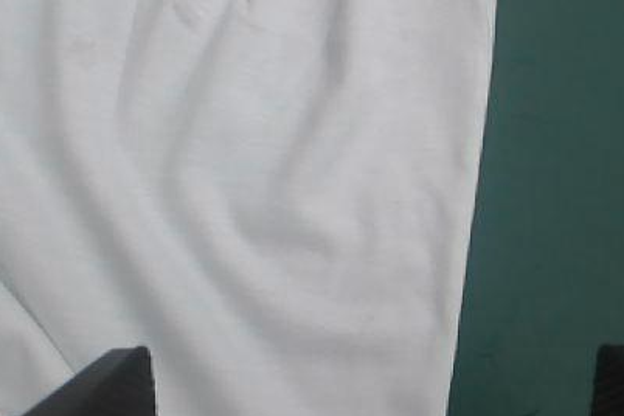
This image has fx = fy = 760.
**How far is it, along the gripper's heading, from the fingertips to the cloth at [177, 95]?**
17.5 centimetres

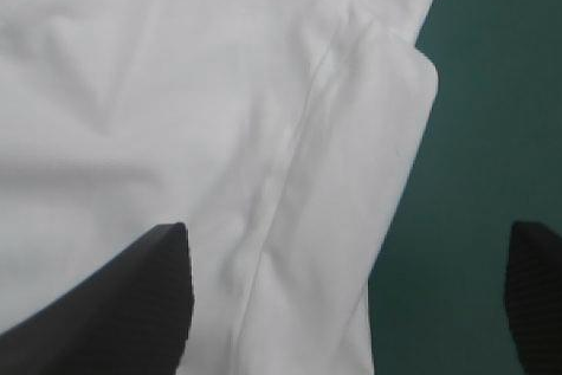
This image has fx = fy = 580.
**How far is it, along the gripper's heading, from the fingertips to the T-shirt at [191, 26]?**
19.4 centimetres

